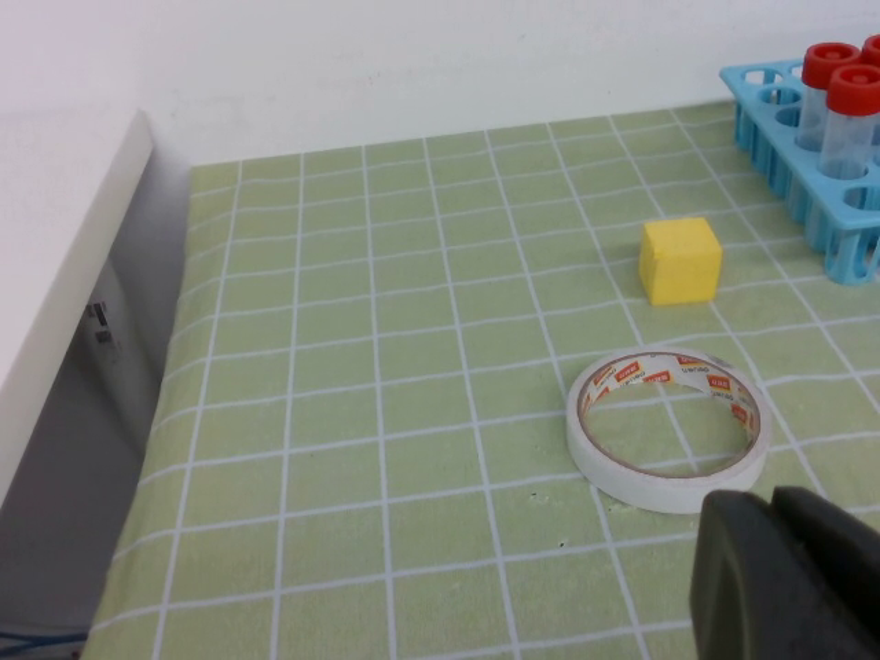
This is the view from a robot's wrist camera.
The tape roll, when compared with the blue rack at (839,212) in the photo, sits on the left.
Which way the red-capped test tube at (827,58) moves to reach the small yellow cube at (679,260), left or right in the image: left.
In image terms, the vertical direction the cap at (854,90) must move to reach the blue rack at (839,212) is down.
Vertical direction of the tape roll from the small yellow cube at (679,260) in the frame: down
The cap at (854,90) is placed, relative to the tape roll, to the right in this shot.
